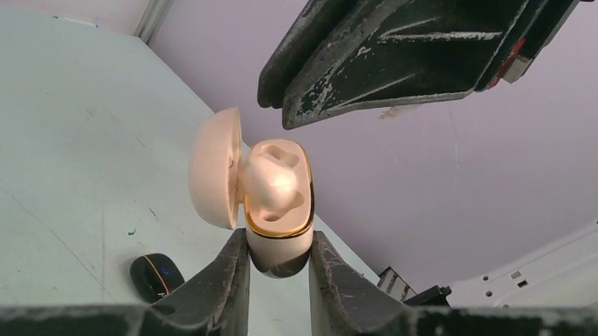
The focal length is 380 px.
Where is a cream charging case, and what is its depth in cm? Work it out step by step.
Location: (277, 229)
Edge pixels: (198, 133), (312, 238)
Size in pixels = √((312 - 198)² + (238 - 133)²) = 155 px
Actual size ≈ 4.9 cm
Distance from the camera = focal length · actual size / size in pixels = 380 · 4.9 / 155 = 12.0 cm
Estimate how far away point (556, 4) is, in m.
0.123
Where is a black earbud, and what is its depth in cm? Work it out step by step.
Location: (156, 276)
Edge pixels: (134, 285), (175, 265)
Size in pixels = √((175 - 134)² + (285 - 265)²) = 46 px
Actual size ≈ 4.1 cm
Distance from the camera = focal length · actual size / size in pixels = 380 · 4.1 / 46 = 33.9 cm
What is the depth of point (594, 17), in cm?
52.4
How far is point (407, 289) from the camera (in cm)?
70.2
